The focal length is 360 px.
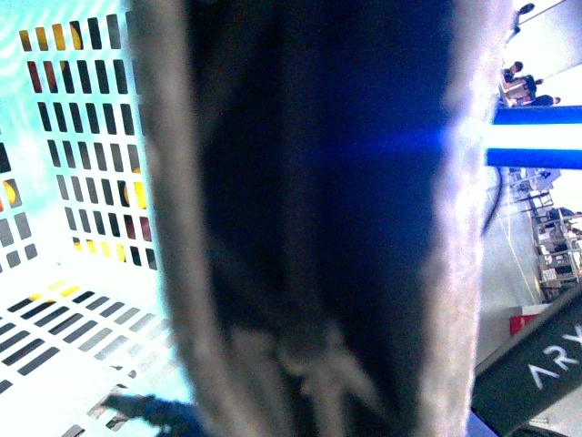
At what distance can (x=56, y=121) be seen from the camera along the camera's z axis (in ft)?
0.91

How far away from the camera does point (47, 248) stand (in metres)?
0.30

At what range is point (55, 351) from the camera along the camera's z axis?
247 millimetres

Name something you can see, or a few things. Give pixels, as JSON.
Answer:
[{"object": "handle", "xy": [318, 209]}, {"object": "lattice", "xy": [83, 137]}]

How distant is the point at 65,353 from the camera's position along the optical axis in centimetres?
23.9

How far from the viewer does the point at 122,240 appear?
29.3 centimetres

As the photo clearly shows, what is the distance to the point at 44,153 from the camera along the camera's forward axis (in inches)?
11.27

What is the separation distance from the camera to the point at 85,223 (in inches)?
11.77
